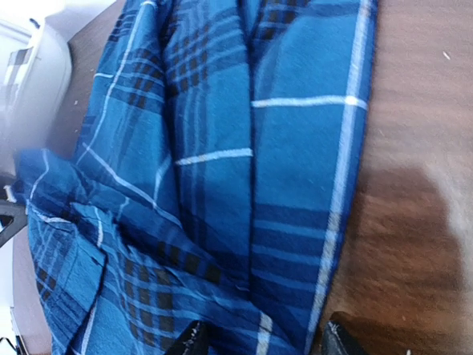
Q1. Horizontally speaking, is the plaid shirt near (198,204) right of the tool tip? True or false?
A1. false

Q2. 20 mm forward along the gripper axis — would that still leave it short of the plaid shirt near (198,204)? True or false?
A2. true

